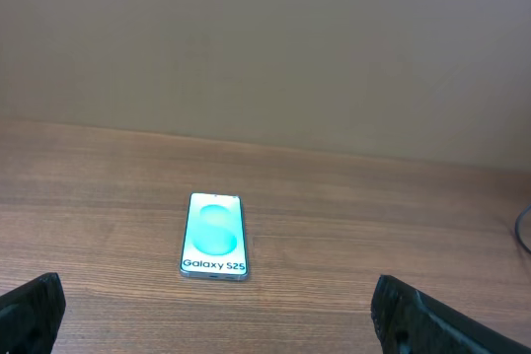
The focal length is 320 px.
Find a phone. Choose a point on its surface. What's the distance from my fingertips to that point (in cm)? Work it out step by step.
Where the fingertips would meet: at (220, 290), depth ≈ 9.5 cm
Phone: at (215, 246), depth ≈ 35.2 cm
Ahead = object depth − fingertip depth = 35.2 − 9.5 = 25.7 cm
Right of the fingertips ≈ -0.8 cm
Down from the fingertips ≈ 4.2 cm
Total distance = √(ahead² + right² + down²) = √(25.7² + (-0.8)² + 4.2²) = 26.1 cm
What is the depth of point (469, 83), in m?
0.592
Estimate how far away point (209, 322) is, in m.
0.275
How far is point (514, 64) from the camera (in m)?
0.578
